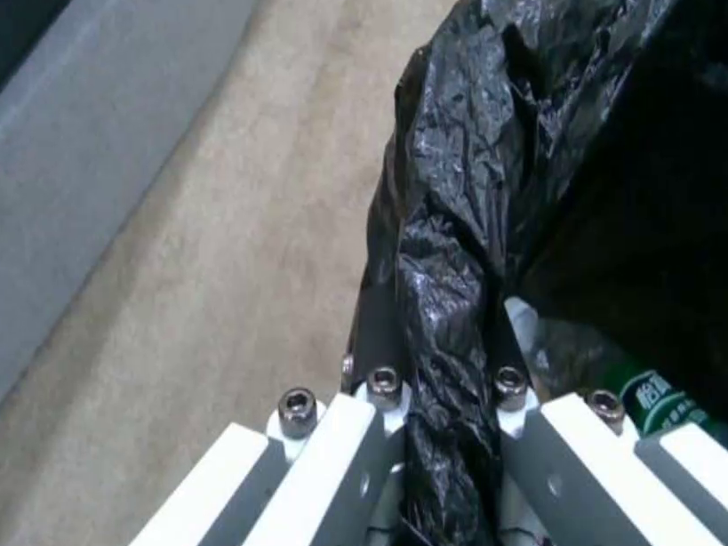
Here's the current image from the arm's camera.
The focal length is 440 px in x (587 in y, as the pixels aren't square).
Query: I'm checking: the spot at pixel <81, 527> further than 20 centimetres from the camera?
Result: yes
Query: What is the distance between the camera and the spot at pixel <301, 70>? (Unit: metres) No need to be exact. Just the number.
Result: 0.63
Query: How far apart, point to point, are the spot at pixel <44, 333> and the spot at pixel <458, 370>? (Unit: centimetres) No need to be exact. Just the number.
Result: 51
